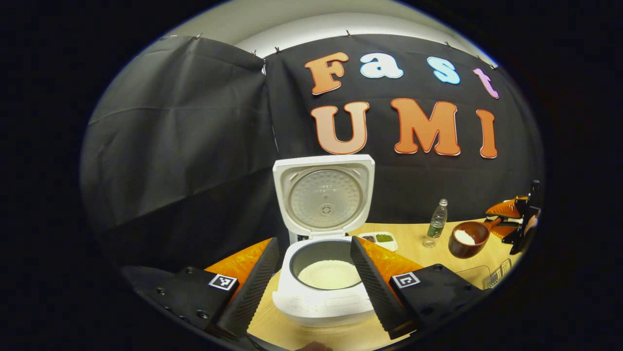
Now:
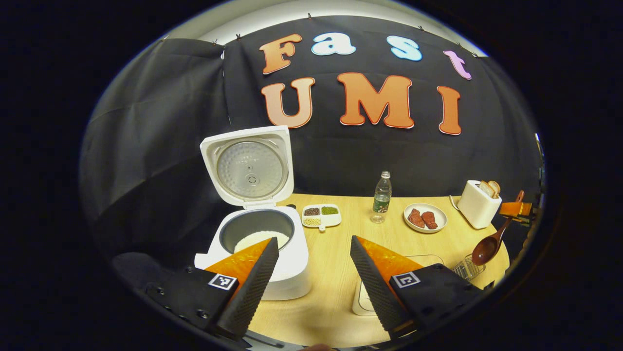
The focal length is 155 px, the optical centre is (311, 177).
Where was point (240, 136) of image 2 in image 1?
[322, 163]
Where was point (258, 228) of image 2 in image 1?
[323, 257]
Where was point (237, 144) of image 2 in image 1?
[317, 171]
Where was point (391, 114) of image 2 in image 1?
[441, 141]
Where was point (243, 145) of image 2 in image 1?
[324, 173]
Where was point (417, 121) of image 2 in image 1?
[462, 147]
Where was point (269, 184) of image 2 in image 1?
[343, 214]
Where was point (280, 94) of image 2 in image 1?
[332, 118]
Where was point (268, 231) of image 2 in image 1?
[331, 260]
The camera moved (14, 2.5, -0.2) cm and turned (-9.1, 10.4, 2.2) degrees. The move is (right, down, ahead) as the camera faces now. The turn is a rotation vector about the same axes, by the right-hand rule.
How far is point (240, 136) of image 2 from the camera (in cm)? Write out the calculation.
In image 1: (322, 163)
Lens distortion: too large to triangulate
Depth by eye ≈ 34.6 cm
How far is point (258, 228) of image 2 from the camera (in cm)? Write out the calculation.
In image 1: (323, 257)
Lens distortion: too large to triangulate
Depth by eye ≈ 49.0 cm
